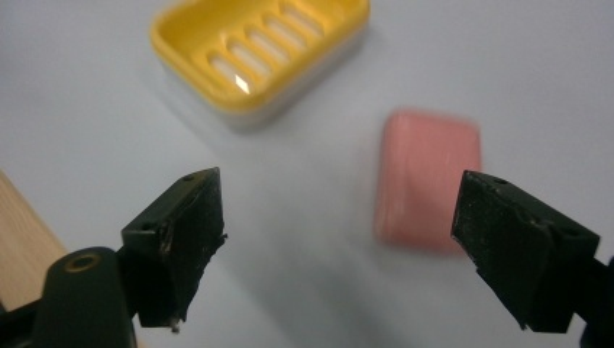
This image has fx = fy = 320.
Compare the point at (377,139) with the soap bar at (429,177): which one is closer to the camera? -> the soap bar at (429,177)
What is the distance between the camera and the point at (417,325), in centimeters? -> 16.3 cm
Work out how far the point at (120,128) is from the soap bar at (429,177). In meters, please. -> 0.193 m
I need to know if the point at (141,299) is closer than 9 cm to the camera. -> yep
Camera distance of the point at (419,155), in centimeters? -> 17.0 cm
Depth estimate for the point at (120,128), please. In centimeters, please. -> 20.5 cm
